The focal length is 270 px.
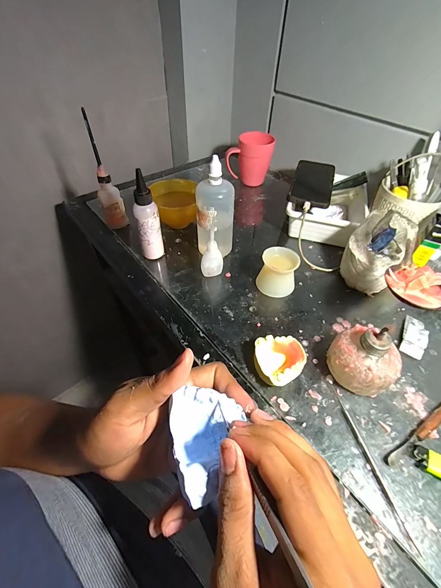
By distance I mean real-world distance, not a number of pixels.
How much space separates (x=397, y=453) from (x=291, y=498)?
213 millimetres

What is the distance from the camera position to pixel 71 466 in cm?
24.8

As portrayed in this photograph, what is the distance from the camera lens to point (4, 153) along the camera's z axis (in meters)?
0.524

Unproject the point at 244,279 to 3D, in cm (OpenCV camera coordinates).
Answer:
(3.9, -2.4, 45.2)

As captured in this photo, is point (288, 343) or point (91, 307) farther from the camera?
point (91, 307)

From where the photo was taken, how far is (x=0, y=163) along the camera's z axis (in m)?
0.533

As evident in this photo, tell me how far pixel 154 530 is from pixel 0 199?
681 mm

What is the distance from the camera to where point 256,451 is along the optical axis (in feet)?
0.535

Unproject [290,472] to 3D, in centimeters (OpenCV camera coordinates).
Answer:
(3.9, 10.0, 15.3)

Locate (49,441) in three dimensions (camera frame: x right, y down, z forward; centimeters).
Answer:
(-15.7, 13.6, 25.1)

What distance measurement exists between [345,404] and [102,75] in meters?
0.739

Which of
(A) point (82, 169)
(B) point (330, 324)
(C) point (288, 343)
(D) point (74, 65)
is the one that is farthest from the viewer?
(A) point (82, 169)

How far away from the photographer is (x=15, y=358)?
2.605ft

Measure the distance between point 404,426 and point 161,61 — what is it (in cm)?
79.7

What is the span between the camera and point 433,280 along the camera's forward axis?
310 mm

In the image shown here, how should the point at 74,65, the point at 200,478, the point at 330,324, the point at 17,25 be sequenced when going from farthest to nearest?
the point at 74,65, the point at 17,25, the point at 330,324, the point at 200,478

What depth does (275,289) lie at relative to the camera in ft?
1.410

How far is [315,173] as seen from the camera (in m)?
0.593

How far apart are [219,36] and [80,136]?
38.1cm

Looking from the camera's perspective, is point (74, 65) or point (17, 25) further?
point (74, 65)

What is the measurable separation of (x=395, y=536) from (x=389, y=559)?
19 millimetres

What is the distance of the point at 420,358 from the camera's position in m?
0.360

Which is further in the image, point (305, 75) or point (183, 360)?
point (305, 75)
